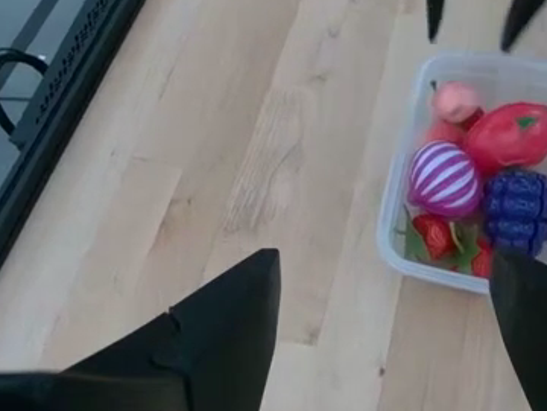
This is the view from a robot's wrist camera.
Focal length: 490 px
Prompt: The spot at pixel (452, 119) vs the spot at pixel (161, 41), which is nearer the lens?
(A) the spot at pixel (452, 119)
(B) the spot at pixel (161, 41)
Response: (A)

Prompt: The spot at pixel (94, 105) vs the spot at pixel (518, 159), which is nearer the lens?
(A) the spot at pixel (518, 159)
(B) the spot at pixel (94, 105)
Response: (A)

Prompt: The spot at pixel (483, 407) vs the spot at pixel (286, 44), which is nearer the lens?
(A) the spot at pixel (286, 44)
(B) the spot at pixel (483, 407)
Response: (B)

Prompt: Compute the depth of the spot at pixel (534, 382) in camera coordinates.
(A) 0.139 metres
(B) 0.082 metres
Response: (B)

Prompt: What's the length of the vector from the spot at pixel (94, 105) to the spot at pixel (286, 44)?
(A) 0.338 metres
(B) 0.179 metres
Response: (B)

